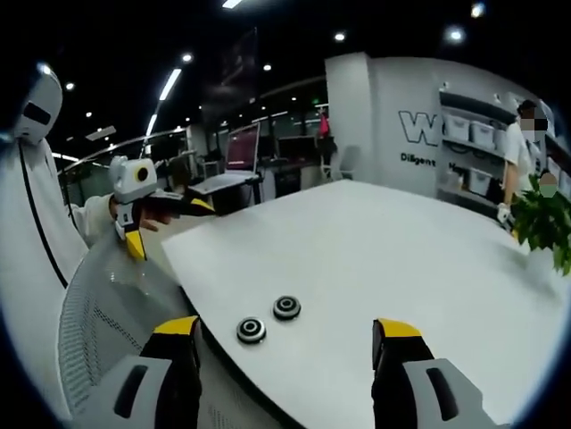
which farther the spot at (256,284) or the spot at (340,127) = The spot at (340,127).
the spot at (430,129) depth value = 1.65 m.
depth offset the spot at (348,76) relative to the spot at (226,326) = 1.54 m.
the spot at (358,130) z distance from camera = 2.07 m.
real distance the spot at (226,326) to the spot at (256,284) = 0.11 m.
estimated depth of the spot at (220,268) = 0.40 m.
